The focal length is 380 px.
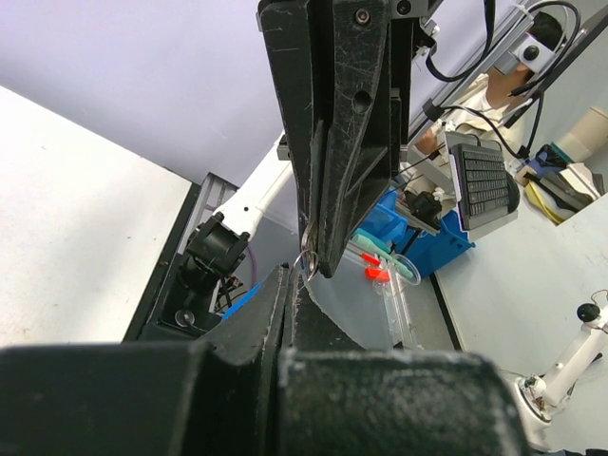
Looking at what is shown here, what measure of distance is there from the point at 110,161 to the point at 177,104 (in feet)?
0.554

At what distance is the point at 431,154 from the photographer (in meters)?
0.787

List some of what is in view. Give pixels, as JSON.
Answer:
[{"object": "keyring", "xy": [306, 261]}]

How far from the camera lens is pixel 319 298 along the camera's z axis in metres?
0.789

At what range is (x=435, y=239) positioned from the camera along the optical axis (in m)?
2.572

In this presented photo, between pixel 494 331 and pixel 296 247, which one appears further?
pixel 494 331

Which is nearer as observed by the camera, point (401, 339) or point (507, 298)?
point (401, 339)

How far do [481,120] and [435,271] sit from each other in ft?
7.851

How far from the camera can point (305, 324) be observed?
88mm

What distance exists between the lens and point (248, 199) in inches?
20.95

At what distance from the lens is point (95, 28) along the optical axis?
648 mm

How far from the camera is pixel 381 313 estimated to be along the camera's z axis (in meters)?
0.884

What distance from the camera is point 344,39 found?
0.157 m

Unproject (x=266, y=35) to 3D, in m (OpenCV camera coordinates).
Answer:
(-0.016, -0.087, 0.165)

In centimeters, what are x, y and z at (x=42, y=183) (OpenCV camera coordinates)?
(-41.0, -7.6, 58.3)

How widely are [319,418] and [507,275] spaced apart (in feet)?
8.953

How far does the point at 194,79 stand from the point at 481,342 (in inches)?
92.76

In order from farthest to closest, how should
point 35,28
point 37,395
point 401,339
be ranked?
1. point 401,339
2. point 35,28
3. point 37,395
